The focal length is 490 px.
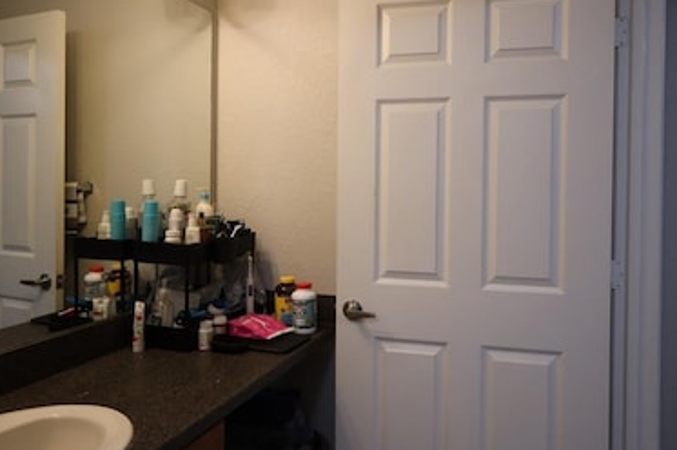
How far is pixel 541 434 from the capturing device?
4.99 ft

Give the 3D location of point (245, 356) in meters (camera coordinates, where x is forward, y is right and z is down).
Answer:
(1.58, -0.28, 0.40)

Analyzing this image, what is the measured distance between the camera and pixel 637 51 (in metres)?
1.38

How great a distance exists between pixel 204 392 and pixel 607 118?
1359 millimetres

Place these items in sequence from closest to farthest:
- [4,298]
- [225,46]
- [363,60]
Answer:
[4,298]
[363,60]
[225,46]

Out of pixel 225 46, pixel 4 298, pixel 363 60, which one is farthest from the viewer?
pixel 225 46

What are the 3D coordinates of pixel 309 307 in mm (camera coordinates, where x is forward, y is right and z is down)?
(1766, -93, 283)

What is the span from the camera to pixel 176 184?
5.88 ft

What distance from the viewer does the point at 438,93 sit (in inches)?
60.6

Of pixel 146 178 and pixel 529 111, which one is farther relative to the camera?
pixel 146 178

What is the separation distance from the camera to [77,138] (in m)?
1.54

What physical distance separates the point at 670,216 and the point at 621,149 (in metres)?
0.25

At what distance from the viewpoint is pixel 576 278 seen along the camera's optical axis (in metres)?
1.45

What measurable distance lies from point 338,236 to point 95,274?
775 millimetres

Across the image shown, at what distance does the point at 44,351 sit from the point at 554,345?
1444 millimetres

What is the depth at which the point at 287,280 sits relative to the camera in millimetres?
1824

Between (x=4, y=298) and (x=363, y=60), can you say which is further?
(x=363, y=60)

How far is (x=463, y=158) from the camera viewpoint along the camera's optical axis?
1525 millimetres

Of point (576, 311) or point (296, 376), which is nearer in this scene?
point (576, 311)

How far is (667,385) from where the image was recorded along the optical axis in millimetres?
1456

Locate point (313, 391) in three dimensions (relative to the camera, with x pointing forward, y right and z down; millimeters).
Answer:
(1928, -86, 621)

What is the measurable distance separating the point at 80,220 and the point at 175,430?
0.77 meters

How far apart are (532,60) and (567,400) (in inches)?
41.2
